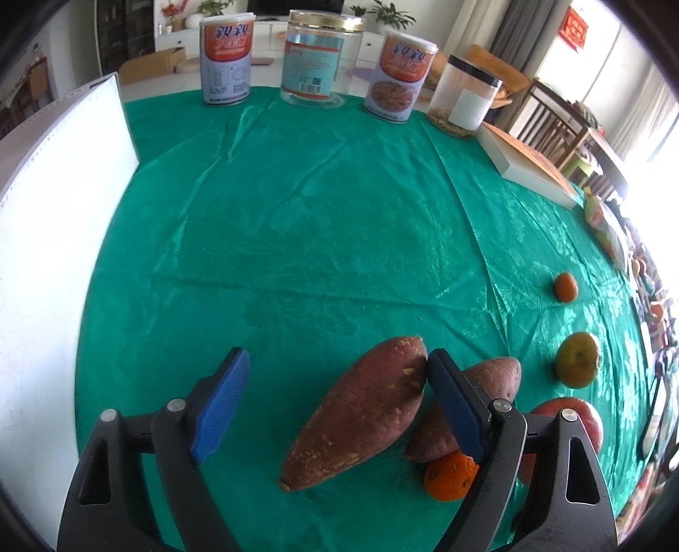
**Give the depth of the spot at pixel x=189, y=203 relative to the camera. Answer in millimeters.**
~168 millimeters

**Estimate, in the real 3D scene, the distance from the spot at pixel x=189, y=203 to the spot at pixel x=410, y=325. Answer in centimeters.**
~17.9 centimeters

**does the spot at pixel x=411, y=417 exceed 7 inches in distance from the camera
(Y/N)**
N

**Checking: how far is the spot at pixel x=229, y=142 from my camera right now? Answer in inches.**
~8.3 inches

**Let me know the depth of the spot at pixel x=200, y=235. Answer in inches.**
~6.2 inches

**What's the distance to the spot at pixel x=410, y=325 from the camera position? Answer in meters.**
~0.157 meters

